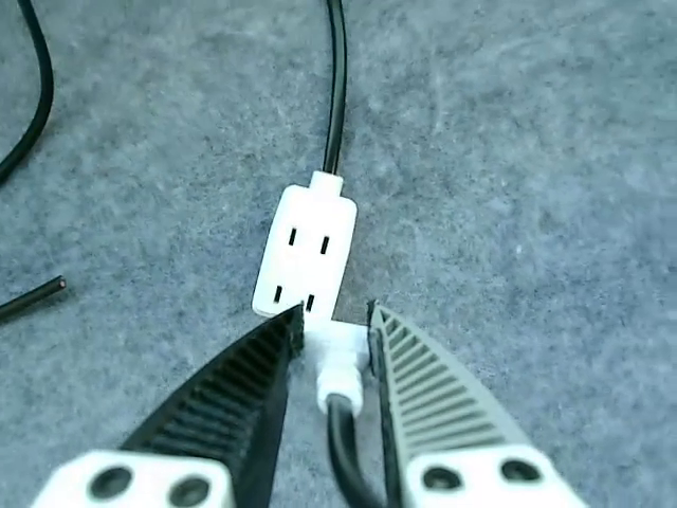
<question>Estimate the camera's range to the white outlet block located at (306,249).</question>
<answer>~17.2 centimetres</answer>
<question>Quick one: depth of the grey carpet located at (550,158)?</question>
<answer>~18.4 centimetres</answer>
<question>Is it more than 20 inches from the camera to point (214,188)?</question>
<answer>No</answer>
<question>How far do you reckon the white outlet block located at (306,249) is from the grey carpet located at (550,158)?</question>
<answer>~10.0 centimetres</answer>
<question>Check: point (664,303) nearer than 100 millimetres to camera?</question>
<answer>No</answer>
